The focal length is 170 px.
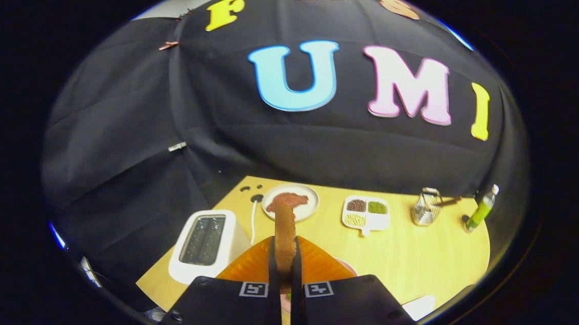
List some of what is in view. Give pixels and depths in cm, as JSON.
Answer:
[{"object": "toaster", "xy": [204, 244], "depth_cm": 24.7}]

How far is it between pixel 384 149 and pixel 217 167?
825mm

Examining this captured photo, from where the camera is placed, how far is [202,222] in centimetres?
30.9

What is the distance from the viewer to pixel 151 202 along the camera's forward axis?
1.935ft

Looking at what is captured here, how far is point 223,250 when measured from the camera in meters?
0.23

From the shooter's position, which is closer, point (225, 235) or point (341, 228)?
point (225, 235)

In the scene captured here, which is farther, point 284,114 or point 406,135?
point 284,114

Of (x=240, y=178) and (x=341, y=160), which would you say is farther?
(x=240, y=178)

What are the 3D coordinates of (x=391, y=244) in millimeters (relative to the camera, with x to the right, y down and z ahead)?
(281, 251, 342)

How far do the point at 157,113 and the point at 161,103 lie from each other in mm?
64

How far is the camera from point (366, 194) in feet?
1.84

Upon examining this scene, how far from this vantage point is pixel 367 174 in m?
0.61

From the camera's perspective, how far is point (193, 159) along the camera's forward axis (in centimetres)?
83.9

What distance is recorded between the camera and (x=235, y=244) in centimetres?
27.4

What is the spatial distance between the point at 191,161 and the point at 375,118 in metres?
0.92

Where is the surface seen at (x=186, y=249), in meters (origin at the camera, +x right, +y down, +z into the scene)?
(-0.193, 0.184, 0.228)

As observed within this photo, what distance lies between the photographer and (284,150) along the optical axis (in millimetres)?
692

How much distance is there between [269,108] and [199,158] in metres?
0.53
